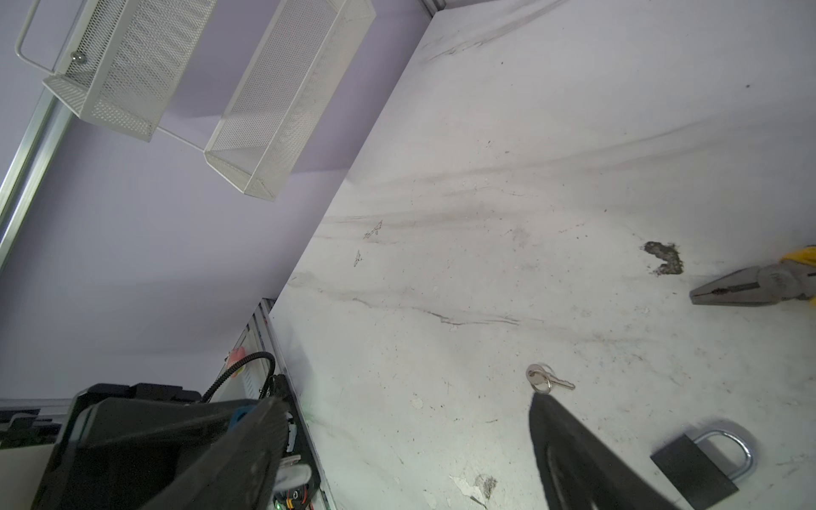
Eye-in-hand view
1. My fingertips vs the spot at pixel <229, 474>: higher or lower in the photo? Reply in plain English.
The fingertips are higher in the photo.
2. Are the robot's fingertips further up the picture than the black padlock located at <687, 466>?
Yes.
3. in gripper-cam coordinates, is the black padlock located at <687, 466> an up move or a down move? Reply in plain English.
Down, in the camera frame.
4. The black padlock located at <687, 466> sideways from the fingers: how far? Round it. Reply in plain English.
Around 19 centimeters right.
